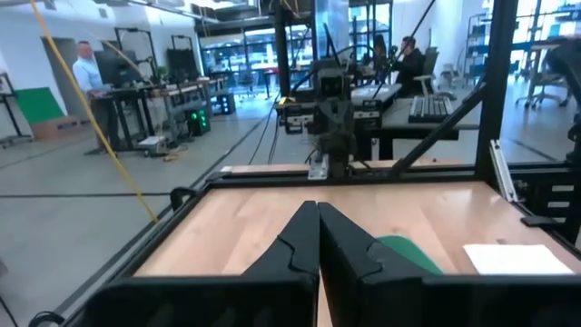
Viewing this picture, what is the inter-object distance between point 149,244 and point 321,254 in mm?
577

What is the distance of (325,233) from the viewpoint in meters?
0.085

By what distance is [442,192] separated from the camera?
69.9 cm

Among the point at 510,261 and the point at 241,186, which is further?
the point at 241,186

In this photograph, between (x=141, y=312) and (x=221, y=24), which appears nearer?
(x=141, y=312)

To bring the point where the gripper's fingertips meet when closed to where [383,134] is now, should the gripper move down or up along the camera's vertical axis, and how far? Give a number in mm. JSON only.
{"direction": "up", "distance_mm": 139}

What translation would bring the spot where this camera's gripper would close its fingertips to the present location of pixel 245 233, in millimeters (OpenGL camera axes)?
(-108, -120, -498)

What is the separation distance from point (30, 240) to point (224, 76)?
409.1 centimetres

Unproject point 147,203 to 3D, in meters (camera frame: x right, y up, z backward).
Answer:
(-1.421, -0.366, -2.858)

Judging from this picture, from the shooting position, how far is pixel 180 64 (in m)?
5.259

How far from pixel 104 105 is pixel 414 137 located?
15.259 ft

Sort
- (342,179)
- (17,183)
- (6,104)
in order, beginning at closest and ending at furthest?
(342,179)
(17,183)
(6,104)

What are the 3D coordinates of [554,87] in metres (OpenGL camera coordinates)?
(4.264, 1.286, -4.744)

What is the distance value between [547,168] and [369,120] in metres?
0.533

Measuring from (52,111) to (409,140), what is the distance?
693.1 cm

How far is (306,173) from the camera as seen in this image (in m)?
0.850

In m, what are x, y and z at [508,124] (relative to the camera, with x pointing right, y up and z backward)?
(2.957, 0.570, -3.983)

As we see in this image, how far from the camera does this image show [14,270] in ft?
6.496

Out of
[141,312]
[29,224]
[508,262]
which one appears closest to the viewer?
[141,312]

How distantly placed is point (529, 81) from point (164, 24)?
6372 mm

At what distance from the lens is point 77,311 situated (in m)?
0.416

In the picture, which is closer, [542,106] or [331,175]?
[331,175]

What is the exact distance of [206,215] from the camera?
2.279 ft

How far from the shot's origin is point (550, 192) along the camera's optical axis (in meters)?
0.719

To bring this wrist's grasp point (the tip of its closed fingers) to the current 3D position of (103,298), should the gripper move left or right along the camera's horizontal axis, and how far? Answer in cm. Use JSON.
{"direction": "left", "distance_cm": 3.3}

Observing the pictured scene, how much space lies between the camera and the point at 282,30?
123.3 cm

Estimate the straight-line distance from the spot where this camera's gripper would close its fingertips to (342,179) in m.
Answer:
0.691
